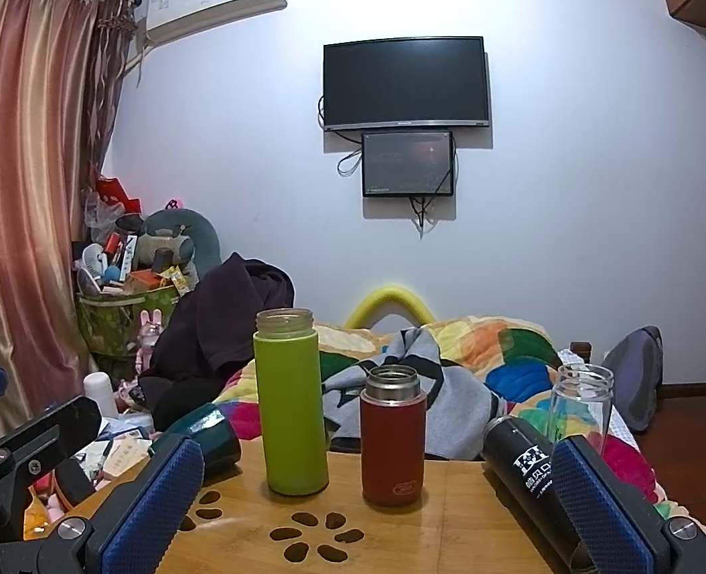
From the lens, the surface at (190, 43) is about 1.96 metres away.
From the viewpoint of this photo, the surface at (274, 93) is 1.90 metres away.
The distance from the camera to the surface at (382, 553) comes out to 0.28 metres.
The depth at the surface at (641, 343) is 1.48 metres.
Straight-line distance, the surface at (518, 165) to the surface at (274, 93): 1.22 metres.
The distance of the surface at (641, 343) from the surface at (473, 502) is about 1.61 metres.
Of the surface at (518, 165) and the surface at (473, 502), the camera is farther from the surface at (518, 165).
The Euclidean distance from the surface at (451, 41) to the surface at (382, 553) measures 1.94 metres.
